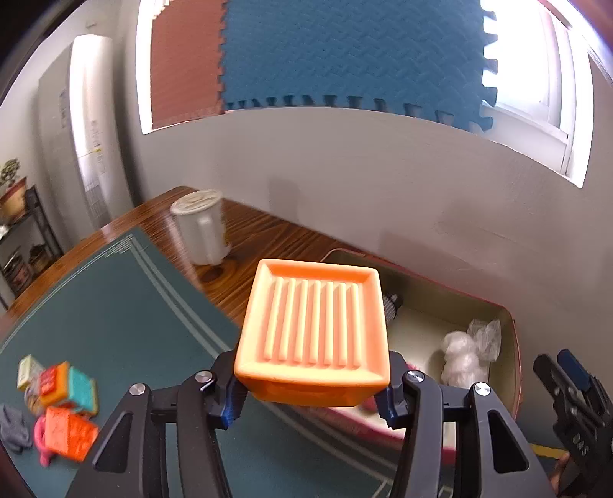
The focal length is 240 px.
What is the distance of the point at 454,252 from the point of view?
25.4 centimetres

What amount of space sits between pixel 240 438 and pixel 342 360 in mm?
169

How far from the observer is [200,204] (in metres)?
0.304

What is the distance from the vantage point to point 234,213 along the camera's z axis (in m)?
0.488

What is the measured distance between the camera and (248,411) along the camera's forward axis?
0.189 metres

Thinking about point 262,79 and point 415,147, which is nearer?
point 415,147

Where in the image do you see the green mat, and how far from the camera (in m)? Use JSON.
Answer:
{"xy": [115, 307], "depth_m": 0.280}

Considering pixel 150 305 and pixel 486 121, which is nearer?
pixel 486 121

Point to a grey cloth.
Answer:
[13,427]

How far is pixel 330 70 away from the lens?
253mm

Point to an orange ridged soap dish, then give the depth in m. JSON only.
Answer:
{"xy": [312, 330], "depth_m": 0.085}

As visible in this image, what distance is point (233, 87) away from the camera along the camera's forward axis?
1.218 feet

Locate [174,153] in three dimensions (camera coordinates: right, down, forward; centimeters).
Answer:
(-44.4, -37.9, 61.8)

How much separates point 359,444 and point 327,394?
0.144 metres

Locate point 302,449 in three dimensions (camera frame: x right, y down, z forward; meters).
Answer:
(-0.006, 0.158, 0.162)

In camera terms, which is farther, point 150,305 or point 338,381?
point 150,305

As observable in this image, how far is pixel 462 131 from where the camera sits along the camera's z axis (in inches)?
6.99

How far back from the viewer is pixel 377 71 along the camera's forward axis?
8.61 inches

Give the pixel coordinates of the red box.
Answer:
(513,337)

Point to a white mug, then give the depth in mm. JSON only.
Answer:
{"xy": [201, 226], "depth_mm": 301}

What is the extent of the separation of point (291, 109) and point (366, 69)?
0.130 meters

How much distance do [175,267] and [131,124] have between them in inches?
44.47
